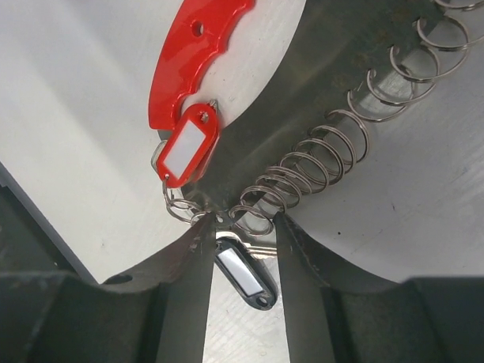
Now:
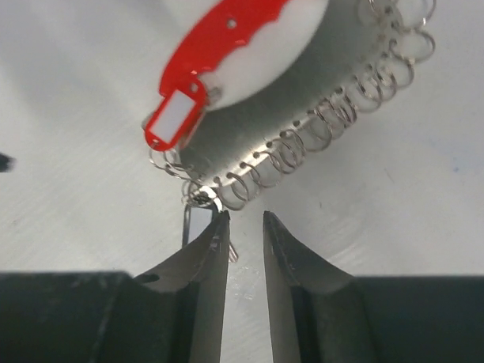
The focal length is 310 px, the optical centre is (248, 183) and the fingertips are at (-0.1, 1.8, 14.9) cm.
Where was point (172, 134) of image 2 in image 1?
[183, 169]
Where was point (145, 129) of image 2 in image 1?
[155, 164]
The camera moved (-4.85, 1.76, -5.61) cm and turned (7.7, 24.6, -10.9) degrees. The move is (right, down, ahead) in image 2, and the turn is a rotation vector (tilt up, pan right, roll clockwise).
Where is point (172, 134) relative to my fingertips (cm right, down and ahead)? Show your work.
Match in image 1: (183, 169)
Lens distortion: small
Corrected for the turn = (183, 169) rotated by (-7.7, -24.6, 10.9) degrees = (21, 183)
Parallax in x = 21 - 172 = -151 px
Pixels from centre = 21 - 248 = -227 px
Depth = (focal length * move right - pixels from centre * move ahead) / parallax = (310 * (-4.85) - (-227) * (-5.61)) / (-151) = (-1503.5 - 1273.47) / (-151) = -2776.97 / (-151) = 18.4 cm
Right of the camera = (x - centre x) * depth / focal length = (172 - 248) * 18.4 / 310 = -4.5 cm
Down from the camera = (y - centre y) * depth / focal length = (134 - 183) * 18.4 / 310 = -2.9 cm
From the fingertips = (right, down, depth) - fingertips = (-4.5, -2.9, 18.4) - (-0.1, 1.8, 14.9) = (-4.4, -4.7, 3.5) cm
If I closed now, would that point be between the fingertips? no
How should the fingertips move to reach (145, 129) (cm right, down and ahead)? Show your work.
Match in image 1: (155, 164)
Lens distortion: small
Corrected for the turn = (155, 164) rotated by (-7.7, -24.6, 10.9) degrees = (-20, 170)
Parallax in x = -20 - 145 = -165 px
Pixels from centre = -20 - 248 = -268 px
Depth = (focal length * move right - pixels from centre * move ahead) / parallax = (310 * (-4.85) - (-268) * (-5.61)) / (-165) = (-1503.5 - 1503.48) / (-165) = -3006.98 / (-165) = 18.2 cm
Right of the camera = (x - centre x) * depth / focal length = (145 - 248) * 18.2 / 310 = -6.0 cm
Down from the camera = (y - centre y) * depth / focal length = (129 - 183) * 18.2 / 310 = -3.2 cm
From the fingertips = (right, down, depth) - fingertips = (-6.0, -3.2, 18.2) - (-0.1, 1.8, 14.9) = (-5.9, -5.0, 3.3) cm
If I closed now, would that point be between the fingertips? no
